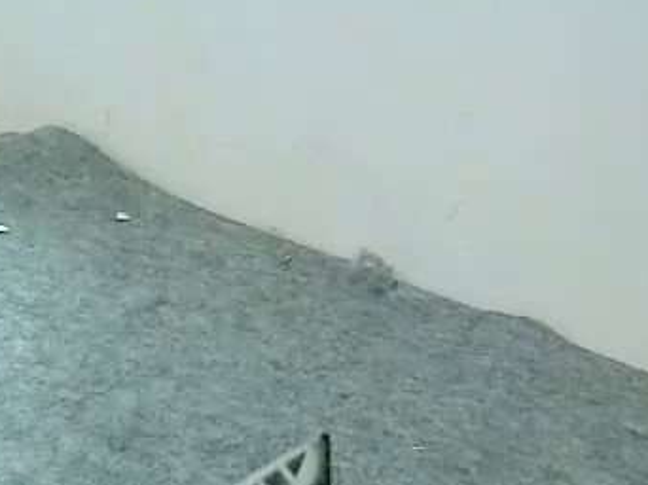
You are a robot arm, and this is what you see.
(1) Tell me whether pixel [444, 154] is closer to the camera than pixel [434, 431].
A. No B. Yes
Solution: A
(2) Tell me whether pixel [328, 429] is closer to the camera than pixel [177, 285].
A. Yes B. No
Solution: A
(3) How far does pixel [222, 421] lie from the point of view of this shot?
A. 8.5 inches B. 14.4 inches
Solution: B
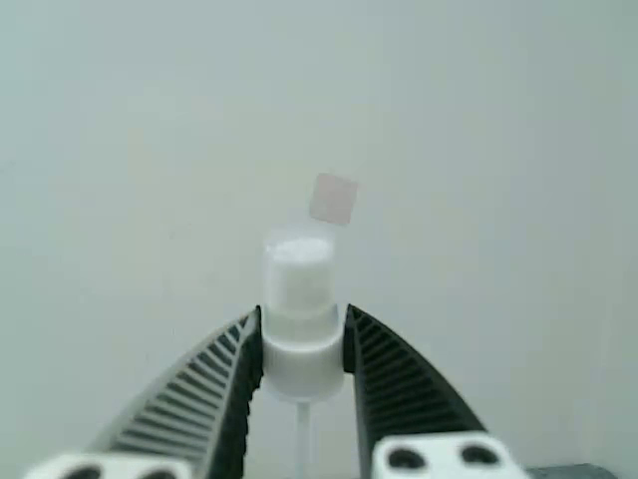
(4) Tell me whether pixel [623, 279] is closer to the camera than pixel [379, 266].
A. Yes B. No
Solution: B
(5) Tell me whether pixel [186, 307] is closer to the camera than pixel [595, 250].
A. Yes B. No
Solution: A
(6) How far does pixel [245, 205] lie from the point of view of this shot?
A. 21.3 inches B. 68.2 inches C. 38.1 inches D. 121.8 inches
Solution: A
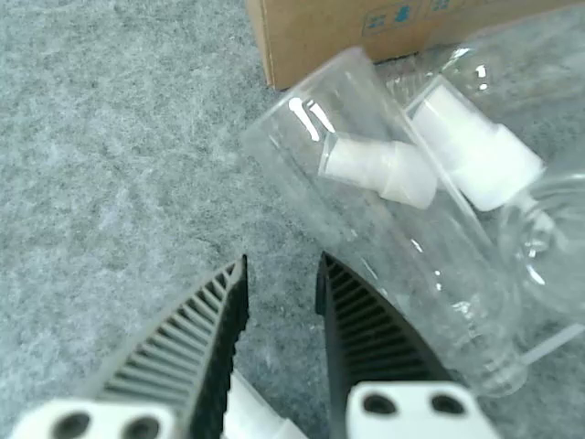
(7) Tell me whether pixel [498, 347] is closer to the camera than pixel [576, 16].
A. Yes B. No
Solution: A
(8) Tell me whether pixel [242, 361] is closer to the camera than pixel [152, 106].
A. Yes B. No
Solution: A
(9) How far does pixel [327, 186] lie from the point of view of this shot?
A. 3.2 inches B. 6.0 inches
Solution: B
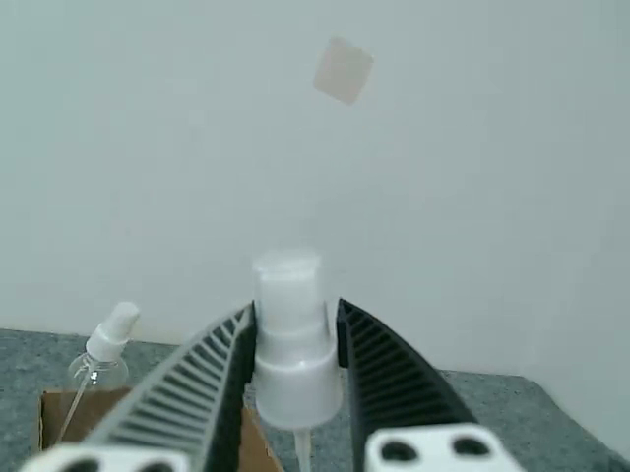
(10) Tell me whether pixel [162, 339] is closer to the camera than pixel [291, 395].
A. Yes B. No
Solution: B
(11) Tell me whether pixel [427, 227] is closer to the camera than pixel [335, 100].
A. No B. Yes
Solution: A
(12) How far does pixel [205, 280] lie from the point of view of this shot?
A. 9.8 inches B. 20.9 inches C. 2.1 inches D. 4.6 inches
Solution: B
